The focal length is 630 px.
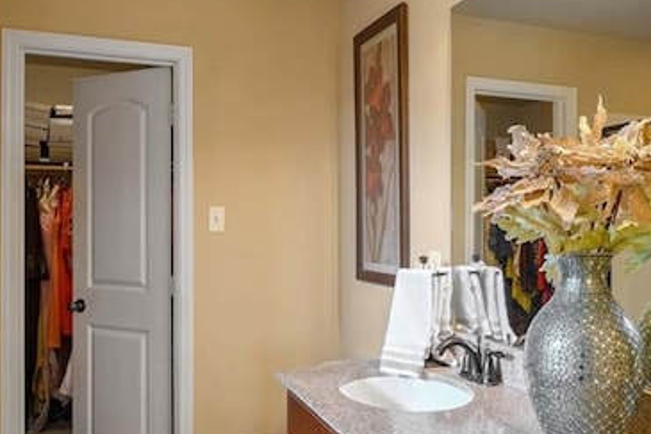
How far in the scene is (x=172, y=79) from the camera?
2.87 metres

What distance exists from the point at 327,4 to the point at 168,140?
996 mm

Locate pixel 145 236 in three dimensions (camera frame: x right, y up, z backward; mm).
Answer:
(-808, -88, -2918)

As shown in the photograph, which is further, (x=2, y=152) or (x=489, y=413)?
(x=2, y=152)

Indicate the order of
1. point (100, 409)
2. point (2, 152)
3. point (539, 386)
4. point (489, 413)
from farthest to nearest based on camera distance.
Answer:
point (100, 409) → point (2, 152) → point (489, 413) → point (539, 386)

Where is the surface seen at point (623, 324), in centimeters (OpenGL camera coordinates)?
(57, -20, -117)

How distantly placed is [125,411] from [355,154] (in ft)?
5.20

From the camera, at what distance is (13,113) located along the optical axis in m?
2.61

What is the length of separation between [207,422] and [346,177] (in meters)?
1.27

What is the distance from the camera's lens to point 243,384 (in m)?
2.92

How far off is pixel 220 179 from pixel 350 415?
1630 millimetres

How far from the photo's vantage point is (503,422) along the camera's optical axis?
141 centimetres

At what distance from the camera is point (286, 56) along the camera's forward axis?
9.82ft

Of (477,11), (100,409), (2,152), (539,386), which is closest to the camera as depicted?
(539,386)

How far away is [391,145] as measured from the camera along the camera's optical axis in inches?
96.7

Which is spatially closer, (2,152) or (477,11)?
(477,11)

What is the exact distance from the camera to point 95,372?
306 centimetres

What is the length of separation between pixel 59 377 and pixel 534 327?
3.56 m

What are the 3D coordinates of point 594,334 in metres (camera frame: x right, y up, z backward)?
(0.51, -0.22, -1.16)

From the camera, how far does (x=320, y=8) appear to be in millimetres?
3030

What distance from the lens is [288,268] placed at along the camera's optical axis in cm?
300

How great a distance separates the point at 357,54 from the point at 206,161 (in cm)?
83

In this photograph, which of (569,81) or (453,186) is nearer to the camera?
(569,81)
